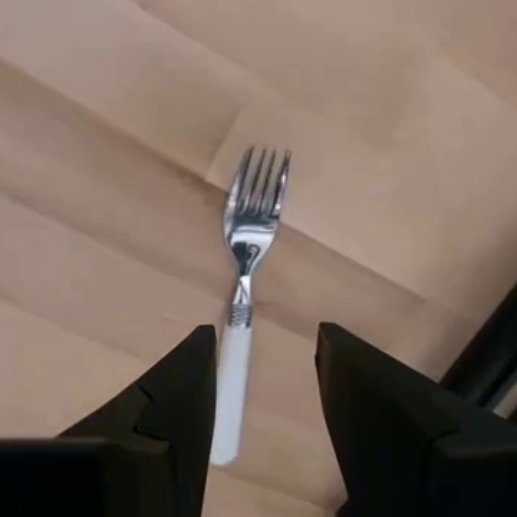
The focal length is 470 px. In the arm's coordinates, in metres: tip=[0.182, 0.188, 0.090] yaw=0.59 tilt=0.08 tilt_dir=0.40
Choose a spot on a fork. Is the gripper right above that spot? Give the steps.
Fork: pixel (257, 187)
Spot straight below the gripper: (234, 218)
Error right in the image: about 0.010 m
Error up in the image: about 0.014 m
Image right, in the arm's axes = (cos(yaw), sin(yaw)) = (cos(0.59), sin(0.59)) = (0.831, 0.556)
Image up, in the arm's axes = (-sin(yaw), cos(yaw)) = (-0.556, 0.831)
Move = error right * image right + error up * image up = 0.010 * (0.831, 0.556) + 0.014 * (-0.556, 0.831) = (0.001, 0.017) m
New position = tip + move = (0.182, 0.188) + (0.001, 0.017) = (0.183, 0.205) m
Distance to move = sqrt(0.001^2 + 0.017^2) = 0.017 m
Lined up (within 0.02 m)? 0.017 < 0.02, so yes
